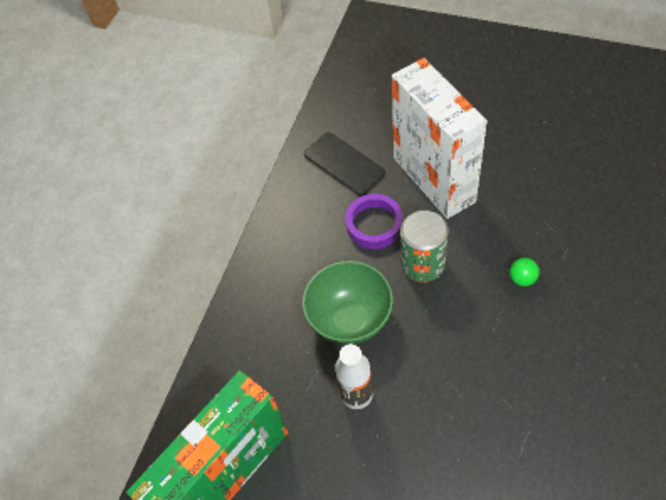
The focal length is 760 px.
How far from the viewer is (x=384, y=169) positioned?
1381mm

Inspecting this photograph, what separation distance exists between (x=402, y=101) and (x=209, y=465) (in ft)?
2.100

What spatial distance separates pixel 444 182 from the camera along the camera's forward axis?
1248 mm

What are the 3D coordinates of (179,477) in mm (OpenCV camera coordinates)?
(-196, 290, 966)

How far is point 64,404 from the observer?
2.064 m

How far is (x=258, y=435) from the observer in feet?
3.438

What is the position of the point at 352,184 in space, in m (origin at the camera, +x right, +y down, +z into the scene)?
(0.035, -0.118, 1.367)

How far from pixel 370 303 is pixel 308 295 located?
106mm

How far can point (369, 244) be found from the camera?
129.3 cm

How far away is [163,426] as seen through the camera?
116.7 centimetres

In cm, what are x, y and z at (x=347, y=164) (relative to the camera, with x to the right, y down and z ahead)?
(2.6, -15.8, 139.2)

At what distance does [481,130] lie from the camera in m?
1.164

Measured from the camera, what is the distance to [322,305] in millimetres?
1237

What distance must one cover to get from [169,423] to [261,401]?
23.4 cm

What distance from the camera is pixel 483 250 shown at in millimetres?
1283
